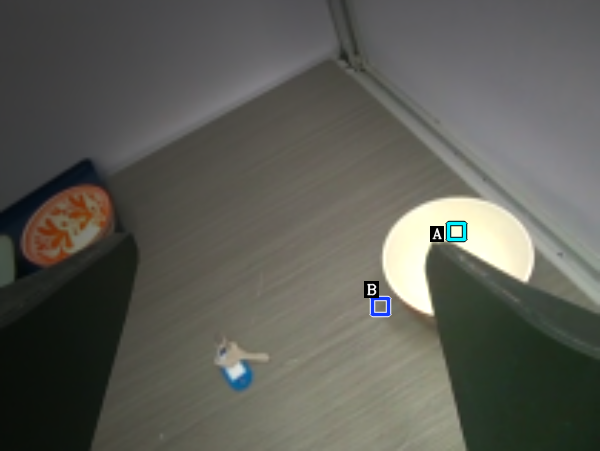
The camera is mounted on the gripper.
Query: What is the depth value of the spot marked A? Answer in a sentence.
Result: The distance between the lens and the spot marked A is 44.7 centimeters.
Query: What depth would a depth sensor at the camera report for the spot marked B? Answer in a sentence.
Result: As far as I can tell, the spot marked B is 47.0 centimeters from the camera.
